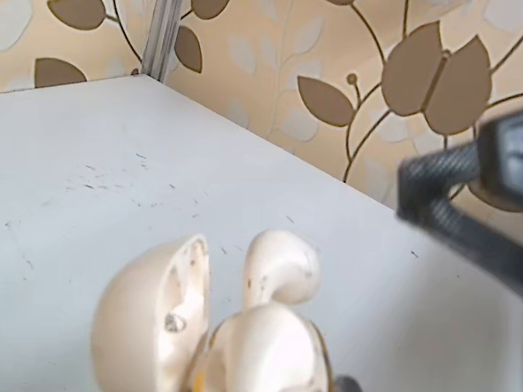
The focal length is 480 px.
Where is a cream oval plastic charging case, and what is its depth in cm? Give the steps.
Location: (259, 370)
Endpoints: (91, 348), (320, 334)
Size in the image = sqrt((320 - 91)^2 + (348 - 334)^2) = 229 px
Real size: about 3.9 cm
Depth = focal length * real size / size in the image = 480 * 3.9 / 229 = 8.2 cm
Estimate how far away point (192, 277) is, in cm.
9.2
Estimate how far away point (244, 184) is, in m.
0.603
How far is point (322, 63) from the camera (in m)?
0.761
